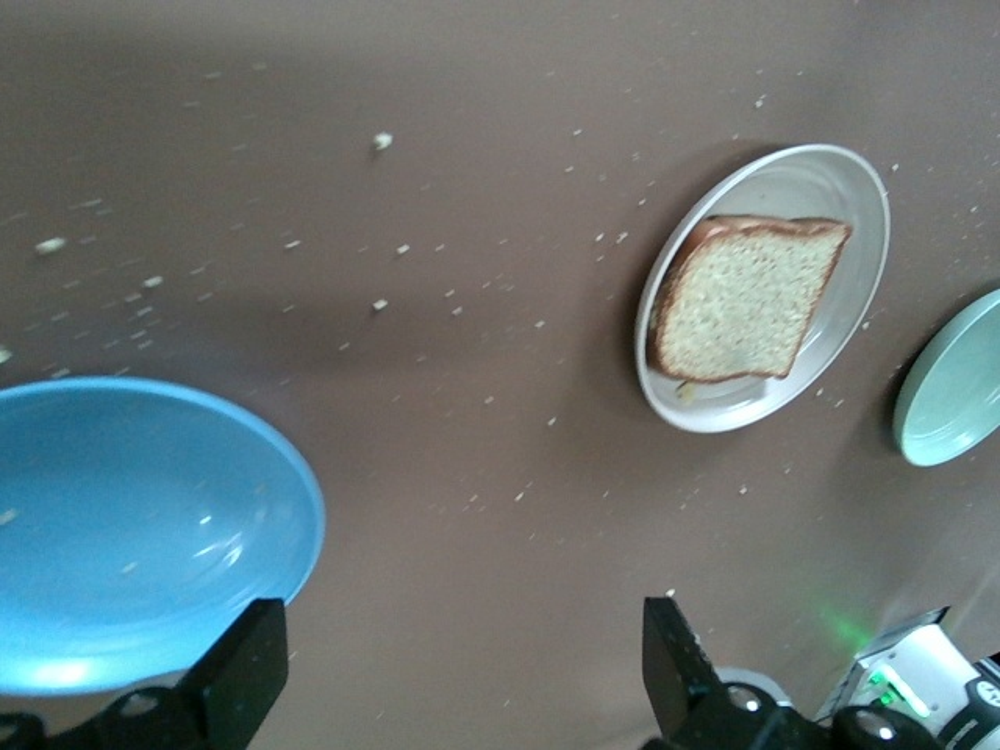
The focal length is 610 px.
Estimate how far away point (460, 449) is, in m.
0.384
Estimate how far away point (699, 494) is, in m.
0.519
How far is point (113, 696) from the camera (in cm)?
37.4
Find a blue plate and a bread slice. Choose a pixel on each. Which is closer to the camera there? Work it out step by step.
Blue plate: at (158, 508), depth ≈ 31.4 cm
Bread slice: at (747, 277), depth ≈ 37.4 cm
Depths: 31.4 < 37.4
Closer: blue plate
